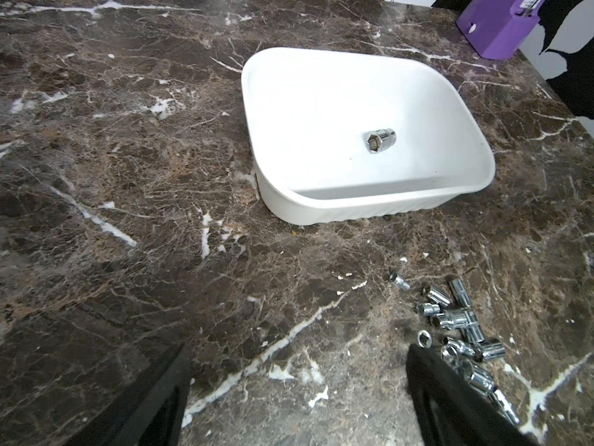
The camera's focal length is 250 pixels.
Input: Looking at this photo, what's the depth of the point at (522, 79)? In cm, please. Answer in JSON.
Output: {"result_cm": 46.9}
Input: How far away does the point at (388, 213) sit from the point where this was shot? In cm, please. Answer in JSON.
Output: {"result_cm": 25.9}
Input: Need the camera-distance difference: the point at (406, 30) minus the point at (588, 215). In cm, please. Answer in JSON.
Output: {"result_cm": 10.0}
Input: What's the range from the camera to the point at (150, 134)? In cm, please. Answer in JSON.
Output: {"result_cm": 24.7}
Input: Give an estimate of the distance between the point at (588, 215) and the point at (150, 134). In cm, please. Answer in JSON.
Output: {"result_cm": 57.5}
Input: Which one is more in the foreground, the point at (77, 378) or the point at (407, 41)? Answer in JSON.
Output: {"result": "point at (77, 378)"}
